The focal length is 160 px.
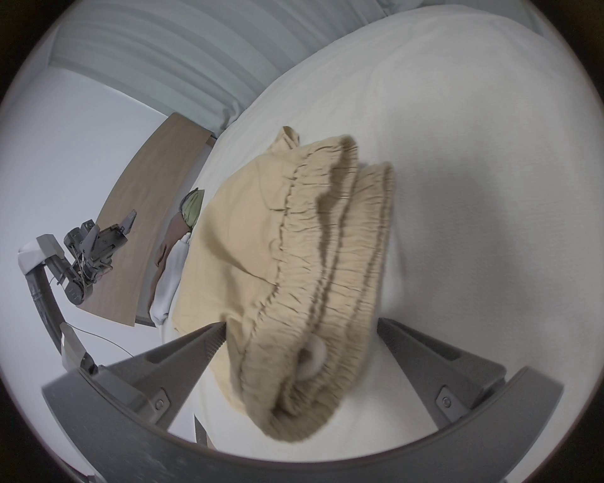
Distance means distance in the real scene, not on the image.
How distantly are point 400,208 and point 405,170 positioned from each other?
0.084 ft

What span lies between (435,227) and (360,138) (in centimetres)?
9.1

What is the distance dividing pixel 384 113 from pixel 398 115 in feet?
0.045

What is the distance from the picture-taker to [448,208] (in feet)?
0.201

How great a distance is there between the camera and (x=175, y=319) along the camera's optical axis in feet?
0.501

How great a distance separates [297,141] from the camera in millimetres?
174

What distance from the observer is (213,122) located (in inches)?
39.68

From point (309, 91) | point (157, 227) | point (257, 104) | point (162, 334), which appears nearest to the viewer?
point (309, 91)

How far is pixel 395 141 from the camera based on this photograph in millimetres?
91

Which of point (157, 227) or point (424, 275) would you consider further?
point (157, 227)

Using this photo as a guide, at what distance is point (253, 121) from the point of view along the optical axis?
1.541 ft

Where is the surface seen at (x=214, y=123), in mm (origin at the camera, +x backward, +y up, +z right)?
(-1016, 934, -684)

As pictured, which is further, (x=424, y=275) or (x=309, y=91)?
(x=309, y=91)

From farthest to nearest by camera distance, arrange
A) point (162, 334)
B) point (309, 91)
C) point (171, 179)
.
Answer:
point (171, 179) > point (162, 334) > point (309, 91)

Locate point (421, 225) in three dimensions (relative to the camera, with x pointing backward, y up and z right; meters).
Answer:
(-0.069, 0.008, 0.059)

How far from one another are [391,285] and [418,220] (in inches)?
1.38

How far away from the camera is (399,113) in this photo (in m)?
0.093

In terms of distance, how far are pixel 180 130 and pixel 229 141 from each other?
81.8cm

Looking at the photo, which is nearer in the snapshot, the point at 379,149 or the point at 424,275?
the point at 424,275

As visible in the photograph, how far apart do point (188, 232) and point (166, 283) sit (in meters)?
0.169

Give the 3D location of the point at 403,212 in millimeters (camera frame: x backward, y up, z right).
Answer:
(-77, 16, 53)

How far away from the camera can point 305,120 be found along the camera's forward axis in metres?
0.190

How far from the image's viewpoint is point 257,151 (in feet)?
0.902
